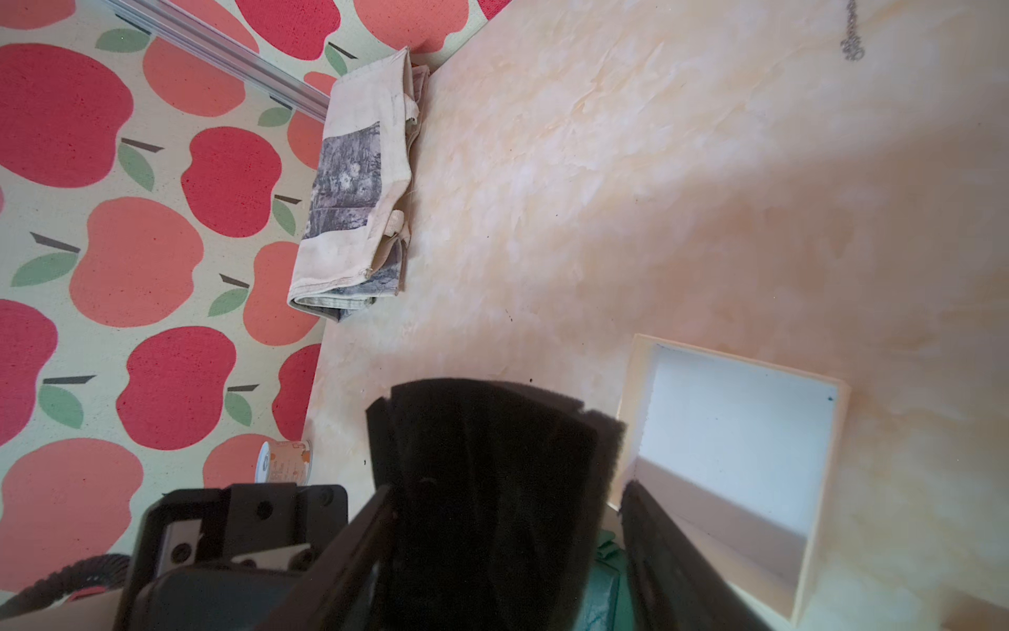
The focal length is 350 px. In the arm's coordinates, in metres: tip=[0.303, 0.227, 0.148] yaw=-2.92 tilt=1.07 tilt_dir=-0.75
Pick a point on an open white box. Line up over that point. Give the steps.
Open white box: at (737, 431)
Where the gripper would land: (692, 478)
Offset right in the picture ≈ 0.024 m
Offset up in the picture ≈ 0.021 m
Picture right, in the arm's axes = (cos(yaw), sin(yaw)) = (cos(-2.92), sin(-2.92)) = (-0.976, -0.220)
Picture up, in the arm's axes = (-sin(yaw), cos(yaw)) = (0.220, -0.976)
Move = offset right × picture right + offset up × picture up = 0.024 × (-0.976, -0.220) + 0.021 × (0.220, -0.976) = (-0.019, -0.026) m
Target = tip + move = (0.303, 0.227) + (-0.019, -0.026) = (0.284, 0.201) m
Length of the move = √((-0.019)² + (-0.026)²) = 0.032 m
Already lined up (within 0.02 m)? 0.032 ≥ 0.02, so no
